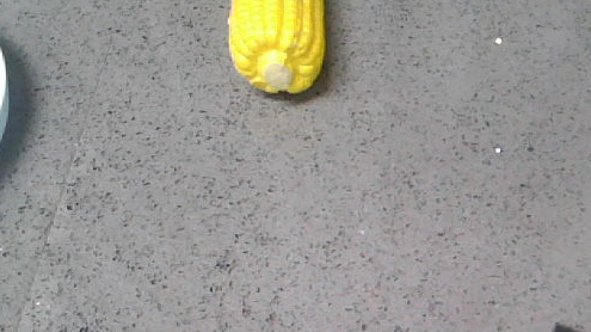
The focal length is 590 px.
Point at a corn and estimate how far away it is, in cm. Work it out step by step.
Location: (277, 0)
Opposite edges: (229, 26), (324, 26)
Span in the image = 324 − 229 = 95 px
Physical span ≈ 4.8 cm
Depth = focal length × physical span / span in the image = 590 × 4.8 / 95 = 29.8 cm
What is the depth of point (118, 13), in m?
0.36
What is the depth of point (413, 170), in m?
0.30
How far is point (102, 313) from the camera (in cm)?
26.0
